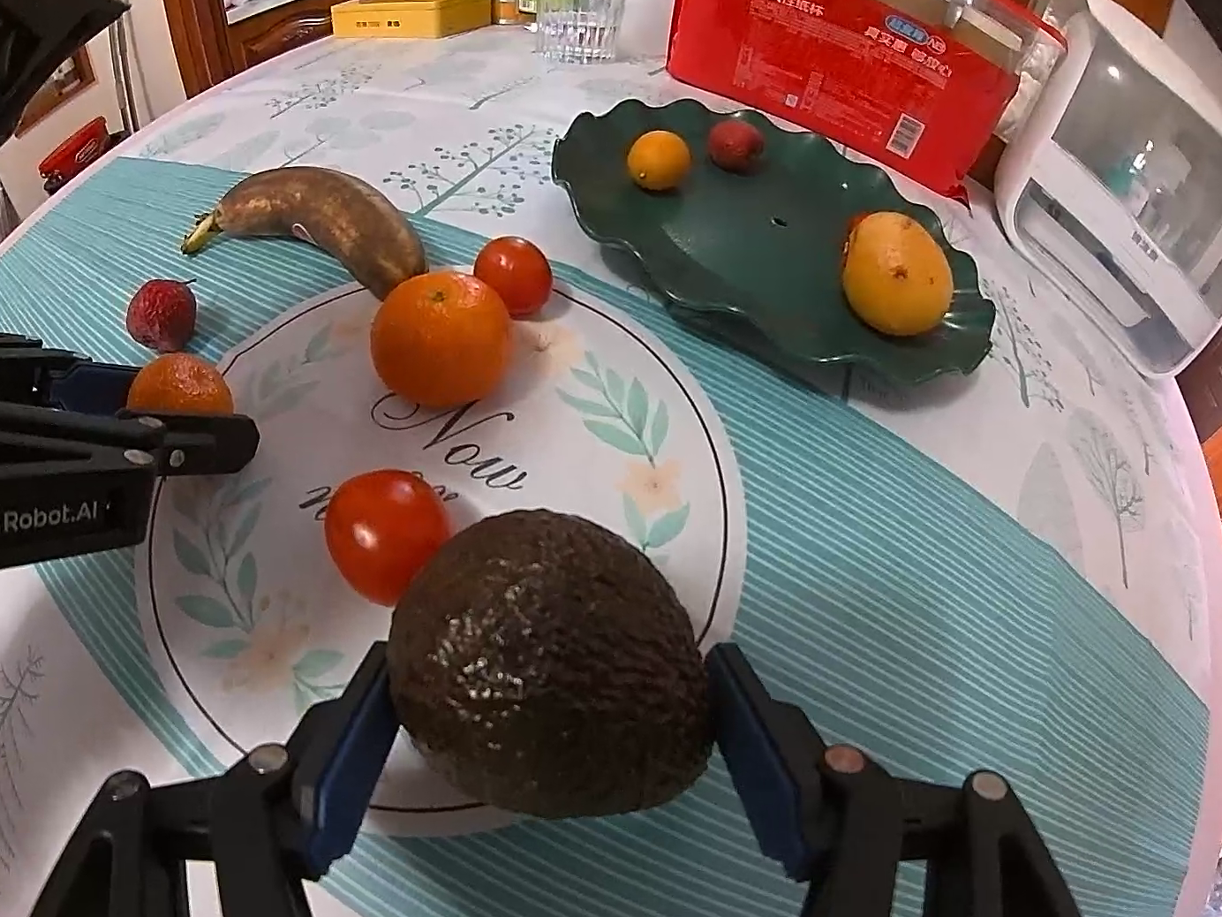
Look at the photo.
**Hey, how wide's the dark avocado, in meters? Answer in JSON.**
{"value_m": 0.061}

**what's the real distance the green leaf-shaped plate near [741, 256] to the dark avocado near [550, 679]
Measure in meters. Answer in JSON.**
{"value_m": 0.213}

